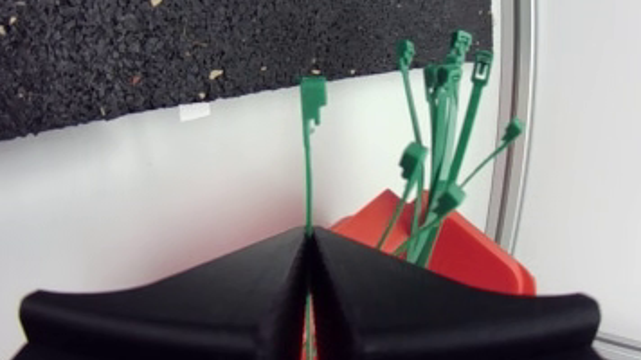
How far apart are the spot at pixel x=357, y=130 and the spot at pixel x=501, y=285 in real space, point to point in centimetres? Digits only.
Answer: 12.4
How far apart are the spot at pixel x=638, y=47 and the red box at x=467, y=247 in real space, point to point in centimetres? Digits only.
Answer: 37.8
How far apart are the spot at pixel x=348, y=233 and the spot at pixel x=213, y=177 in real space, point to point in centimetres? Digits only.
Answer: 6.3
